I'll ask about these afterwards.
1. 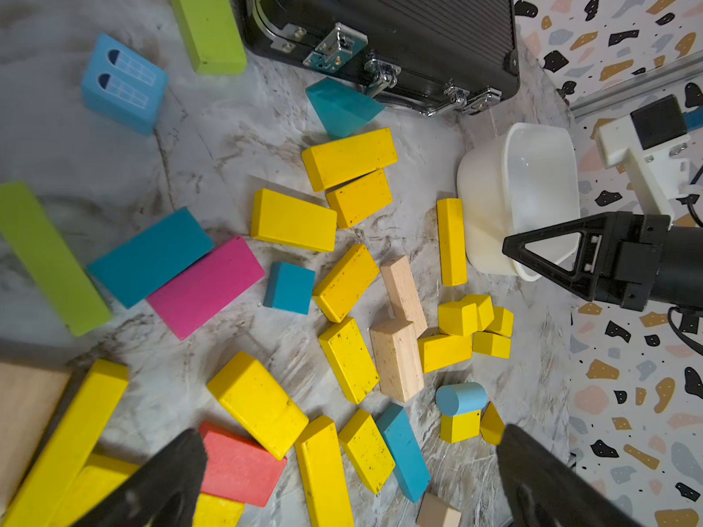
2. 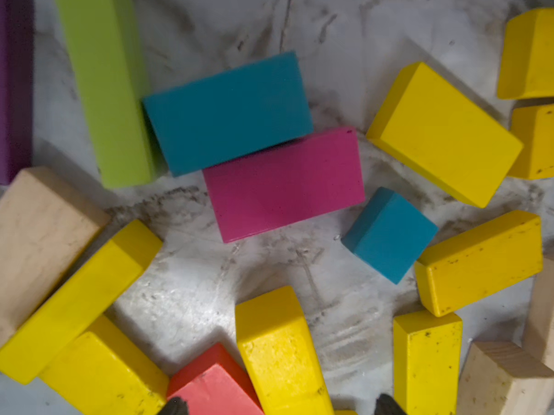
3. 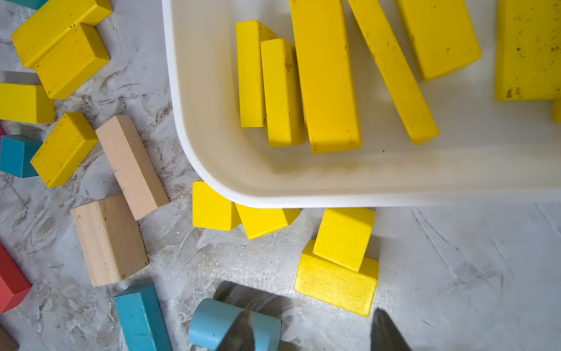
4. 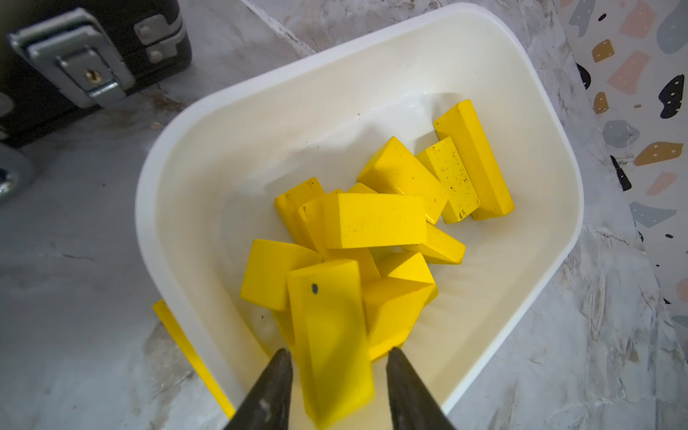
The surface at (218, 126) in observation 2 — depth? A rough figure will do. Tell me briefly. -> Estimated at 103 millimetres.
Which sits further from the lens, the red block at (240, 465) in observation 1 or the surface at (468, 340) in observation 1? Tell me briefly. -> The surface at (468, 340) in observation 1, it's more distant.
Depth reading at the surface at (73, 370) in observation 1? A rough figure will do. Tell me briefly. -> 138 millimetres or so.
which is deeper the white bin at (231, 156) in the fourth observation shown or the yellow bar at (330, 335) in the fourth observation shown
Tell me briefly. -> It's the white bin.
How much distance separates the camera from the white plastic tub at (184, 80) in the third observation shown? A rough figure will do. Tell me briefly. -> Depth: 168 millimetres.
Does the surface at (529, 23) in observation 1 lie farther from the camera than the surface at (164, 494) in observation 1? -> Yes
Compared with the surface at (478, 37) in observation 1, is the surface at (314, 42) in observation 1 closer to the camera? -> Yes
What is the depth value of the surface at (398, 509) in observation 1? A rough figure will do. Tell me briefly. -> Estimated at 281 millimetres.
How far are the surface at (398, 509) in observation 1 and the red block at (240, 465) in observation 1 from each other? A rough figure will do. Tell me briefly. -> About 190 millimetres.
